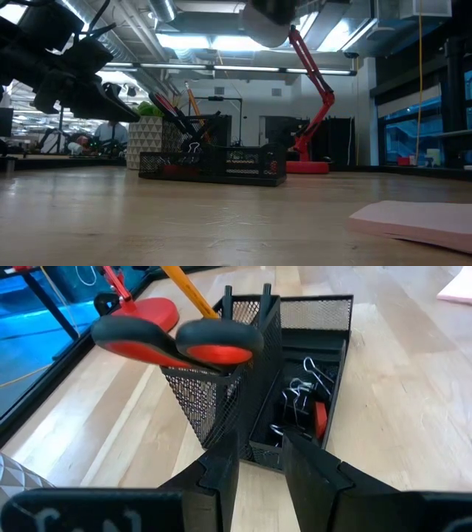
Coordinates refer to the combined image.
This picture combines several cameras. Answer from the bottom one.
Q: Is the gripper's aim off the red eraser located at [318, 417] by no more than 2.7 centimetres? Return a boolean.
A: False
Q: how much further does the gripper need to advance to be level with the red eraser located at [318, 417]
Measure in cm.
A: Depth-wise, along the approach, the red eraser located at [318, 417] lies in front of the fingers by 8.6 centimetres.
